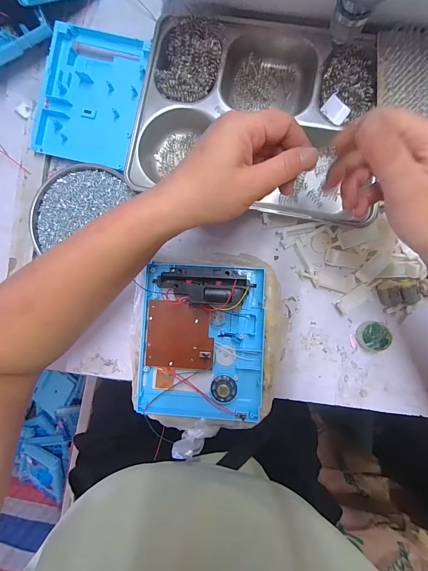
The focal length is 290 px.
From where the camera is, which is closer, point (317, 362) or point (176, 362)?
point (176, 362)

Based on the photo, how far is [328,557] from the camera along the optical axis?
0.693 ft

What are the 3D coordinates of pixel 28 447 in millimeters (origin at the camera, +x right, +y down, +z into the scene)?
(-572, 498, 897)

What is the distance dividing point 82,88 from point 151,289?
27.3 centimetres

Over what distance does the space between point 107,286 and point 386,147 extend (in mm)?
220

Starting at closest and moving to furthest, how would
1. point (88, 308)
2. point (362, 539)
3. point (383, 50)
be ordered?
1. point (88, 308)
2. point (383, 50)
3. point (362, 539)

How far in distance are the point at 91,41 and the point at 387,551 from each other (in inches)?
45.83

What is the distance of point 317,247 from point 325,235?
0.016 m

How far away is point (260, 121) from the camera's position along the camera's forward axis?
20.1cm

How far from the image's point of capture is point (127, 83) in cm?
34.8

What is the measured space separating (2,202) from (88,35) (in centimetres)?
23.8

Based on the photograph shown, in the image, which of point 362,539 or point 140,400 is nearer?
point 140,400

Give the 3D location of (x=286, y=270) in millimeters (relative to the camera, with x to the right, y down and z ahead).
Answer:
(88, -19, 353)

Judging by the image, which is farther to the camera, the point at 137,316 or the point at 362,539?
the point at 362,539

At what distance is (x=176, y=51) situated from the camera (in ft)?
1.074

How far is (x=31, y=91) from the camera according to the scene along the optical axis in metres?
0.369

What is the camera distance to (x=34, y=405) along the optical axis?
101.2 centimetres

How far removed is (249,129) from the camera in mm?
197

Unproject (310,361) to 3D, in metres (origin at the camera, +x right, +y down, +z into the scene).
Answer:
(0.115, 0.090, 0.348)

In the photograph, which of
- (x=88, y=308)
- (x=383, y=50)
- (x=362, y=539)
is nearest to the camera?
(x=88, y=308)

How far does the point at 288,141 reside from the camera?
0.721ft

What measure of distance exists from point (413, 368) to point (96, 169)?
44.6 centimetres

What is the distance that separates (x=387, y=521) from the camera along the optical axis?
0.638 meters
